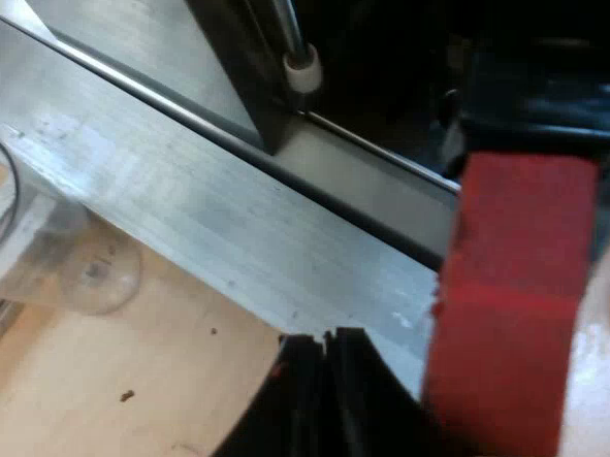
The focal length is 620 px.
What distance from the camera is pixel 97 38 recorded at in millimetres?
251

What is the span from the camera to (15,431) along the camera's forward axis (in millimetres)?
290

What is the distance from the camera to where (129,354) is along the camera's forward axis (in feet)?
0.96

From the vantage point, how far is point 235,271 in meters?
0.24

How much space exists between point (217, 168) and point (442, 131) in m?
0.09

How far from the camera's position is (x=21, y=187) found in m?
0.20

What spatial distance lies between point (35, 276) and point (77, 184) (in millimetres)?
52

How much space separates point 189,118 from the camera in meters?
0.26

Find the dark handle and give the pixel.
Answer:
(508, 300)

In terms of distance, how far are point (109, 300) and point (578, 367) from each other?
0.21 meters

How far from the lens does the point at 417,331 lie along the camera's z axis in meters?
0.23

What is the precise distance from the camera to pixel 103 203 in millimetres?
257

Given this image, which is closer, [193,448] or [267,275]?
[267,275]

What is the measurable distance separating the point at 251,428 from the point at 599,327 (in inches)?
9.11

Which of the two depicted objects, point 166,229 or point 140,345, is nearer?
point 166,229

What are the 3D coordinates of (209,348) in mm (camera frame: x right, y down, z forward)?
(-45, 56, 290)

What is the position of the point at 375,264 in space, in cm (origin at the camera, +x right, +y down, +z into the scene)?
(2.7, 1.4, 23.7)
